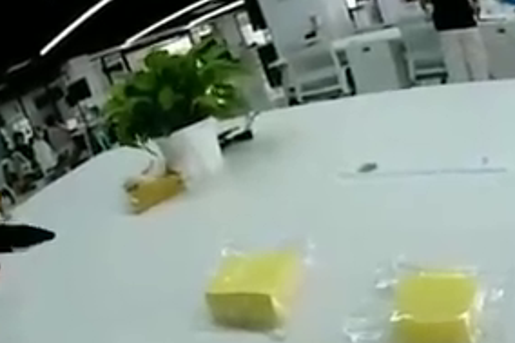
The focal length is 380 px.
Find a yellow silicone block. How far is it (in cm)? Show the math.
Location: (251, 294)
Opposite edges: (207, 290), (296, 290)
Apparent size = 296 - 207 = 89 px
Real size ~ 9.6 cm
Depth = focal length * real size / apparent size = 380 * 9.6 / 89 = 41.0 cm
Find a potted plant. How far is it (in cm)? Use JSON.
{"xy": [169, 104], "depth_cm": 75.7}
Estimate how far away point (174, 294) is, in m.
0.509
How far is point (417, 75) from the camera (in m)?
2.671
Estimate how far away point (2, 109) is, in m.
5.376
